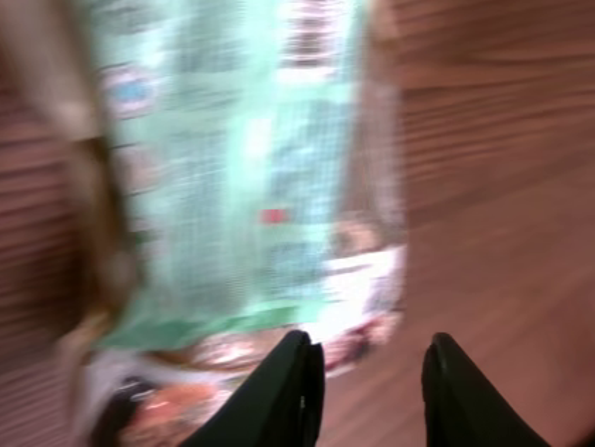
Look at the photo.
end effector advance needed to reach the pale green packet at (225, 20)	55 millimetres
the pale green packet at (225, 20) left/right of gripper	left
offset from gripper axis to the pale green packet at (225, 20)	35 millimetres to the left, 60 millimetres up
